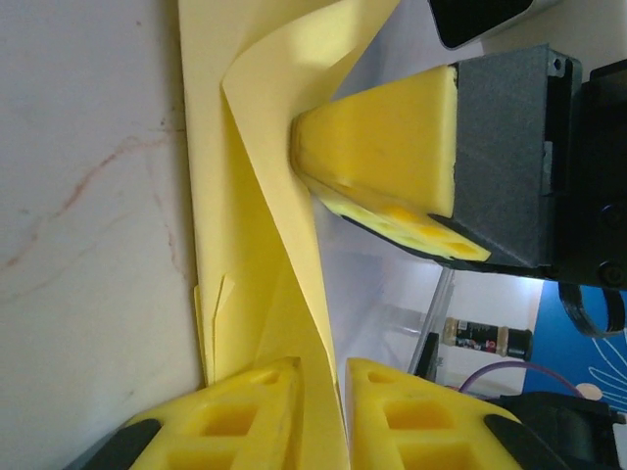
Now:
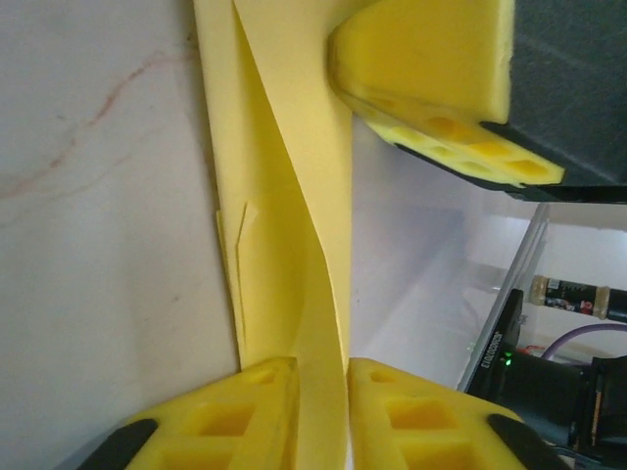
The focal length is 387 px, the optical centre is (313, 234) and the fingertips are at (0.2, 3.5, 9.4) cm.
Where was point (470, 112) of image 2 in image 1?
[422, 205]
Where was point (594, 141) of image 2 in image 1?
[514, 233]
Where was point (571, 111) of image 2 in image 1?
[498, 208]
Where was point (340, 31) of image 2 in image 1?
[305, 120]
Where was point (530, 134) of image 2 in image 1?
[469, 227]
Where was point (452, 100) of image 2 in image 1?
[406, 194]
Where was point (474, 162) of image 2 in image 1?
[413, 237]
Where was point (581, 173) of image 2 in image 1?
[504, 257]
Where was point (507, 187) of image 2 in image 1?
[438, 258]
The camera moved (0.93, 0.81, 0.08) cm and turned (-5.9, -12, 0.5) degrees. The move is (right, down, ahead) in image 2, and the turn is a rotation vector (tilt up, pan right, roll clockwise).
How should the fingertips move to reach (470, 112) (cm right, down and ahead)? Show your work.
In image 1: (422, 205)
Lens distortion: small
With the camera's turn undone = (422, 205) rotated by (5.9, 12, -0.5) degrees = (518, 158)
Disparity in x = 518 - 470 = 48 px
Pixels from centre = 518 - 313 = 205 px
Depth = (focal length * move right - pixels from centre * move ahead) / disparity = (387 * 0.93 - 205 * 0.08) / 48 = (359.91 - 16.4) / 48 = 343.51 / 48 = 7.2 cm
Right of the camera = (x - centre x) * depth / focal length = (470 - 313) * 7.2 / 387 = 2.9 cm
Down from the camera = (y - centre y) * depth / focal length = (112 - 234) * 7.2 / 387 = -2.3 cm
From the fingertips = (right, down, depth) - fingertips = (2.9, -2.3, 7.2) - (0.2, 3.5, 9.4) = (2.7, -5.8, -2.2) cm
Between the fingers? no
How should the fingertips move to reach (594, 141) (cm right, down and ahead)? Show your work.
In image 1: (514, 233)
Lens distortion: small
With the camera's turn undone = (514, 233) rotated by (5.9, 12, -0.5) degrees = (633, 187)
Disparity in y = 187 - 141 = 46 px
Pixels from centre = 187 - 234 = -47 px
Depth = (focal length * move down - pixels from centre * move ahead) / disparity = (387 * 0.81 - (-47) * 0.08) / 46 = (313.47 - (-3.76)) / 46 = 317.23 / 46 = 6.9 cm
Right of the camera = (x - centre x) * depth / focal length = (594 - 313) * 6.9 / 387 = 5.0 cm
Down from the camera = (y - centre y) * depth / focal length = (141 - 234) * 6.9 / 387 = -1.7 cm
From the fingertips = (right, down, depth) - fingertips = (5.0, -1.7, 6.9) - (0.2, 3.5, 9.4) = (4.8, -5.2, -2.5) cm
Between the fingers? no
